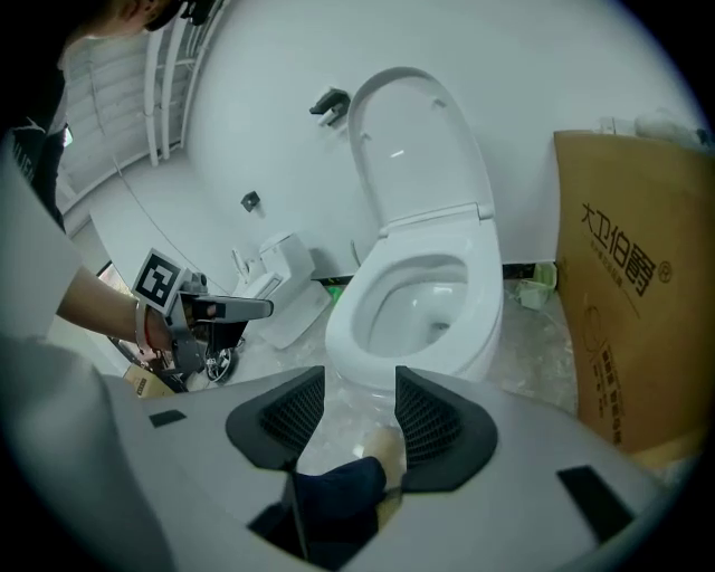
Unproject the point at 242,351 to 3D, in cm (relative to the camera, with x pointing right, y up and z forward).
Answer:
(-105.0, -60.0, 130.4)

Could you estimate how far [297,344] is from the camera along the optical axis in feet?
3.659

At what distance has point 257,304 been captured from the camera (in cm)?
21.0

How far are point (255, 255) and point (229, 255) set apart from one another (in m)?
0.333

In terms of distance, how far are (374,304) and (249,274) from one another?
1.563 metres

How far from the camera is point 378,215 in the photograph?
0.598 meters

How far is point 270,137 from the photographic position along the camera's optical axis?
826mm

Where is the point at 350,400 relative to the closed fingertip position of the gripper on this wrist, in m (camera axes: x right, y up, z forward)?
(-0.029, -0.429, 0.521)

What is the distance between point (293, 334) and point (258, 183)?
1.253 m

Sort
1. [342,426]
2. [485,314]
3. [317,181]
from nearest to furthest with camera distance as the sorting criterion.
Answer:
[485,314], [342,426], [317,181]

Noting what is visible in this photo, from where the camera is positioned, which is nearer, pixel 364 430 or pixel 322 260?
pixel 364 430

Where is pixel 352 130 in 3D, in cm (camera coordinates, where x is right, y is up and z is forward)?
(-2.2, 53.0, 45.8)

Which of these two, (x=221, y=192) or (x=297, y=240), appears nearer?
(x=297, y=240)

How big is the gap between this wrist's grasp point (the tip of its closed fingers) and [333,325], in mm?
240

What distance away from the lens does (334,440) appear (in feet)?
1.693

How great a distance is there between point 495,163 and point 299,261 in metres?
1.192

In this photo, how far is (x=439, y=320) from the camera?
1.692 feet

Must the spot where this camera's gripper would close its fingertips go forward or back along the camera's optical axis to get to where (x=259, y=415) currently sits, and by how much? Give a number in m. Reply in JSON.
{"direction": "back", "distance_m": 0.054}

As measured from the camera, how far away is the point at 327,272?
58.06 inches

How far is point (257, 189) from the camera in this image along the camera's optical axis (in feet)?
3.995

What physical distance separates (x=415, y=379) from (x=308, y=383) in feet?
0.199

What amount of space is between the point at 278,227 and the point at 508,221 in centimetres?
165.0

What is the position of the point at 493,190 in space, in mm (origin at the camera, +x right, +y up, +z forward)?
(564, 399, 545)

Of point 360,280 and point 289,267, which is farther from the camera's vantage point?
point 289,267

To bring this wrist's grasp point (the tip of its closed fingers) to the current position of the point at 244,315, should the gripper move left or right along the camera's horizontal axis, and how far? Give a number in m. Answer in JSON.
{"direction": "left", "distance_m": 0.144}

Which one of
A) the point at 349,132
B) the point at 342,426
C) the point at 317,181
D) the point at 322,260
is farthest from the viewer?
the point at 322,260

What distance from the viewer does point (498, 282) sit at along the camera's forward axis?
23.2 cm
